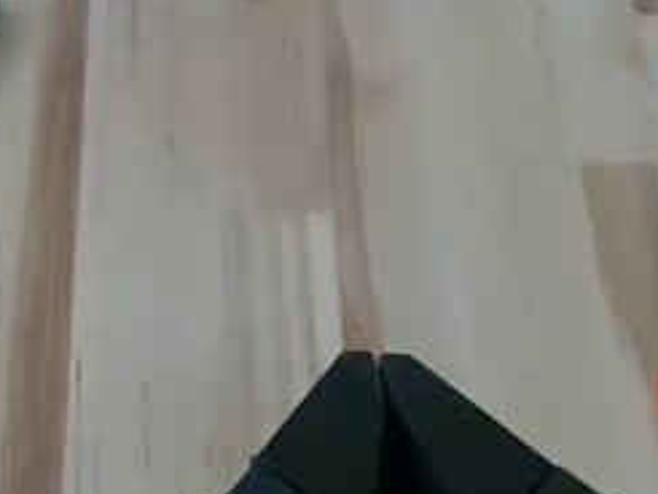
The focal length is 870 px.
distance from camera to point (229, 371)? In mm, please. about 278 millimetres
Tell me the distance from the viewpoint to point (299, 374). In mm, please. about 281 millimetres
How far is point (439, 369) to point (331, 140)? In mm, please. about 91 millimetres
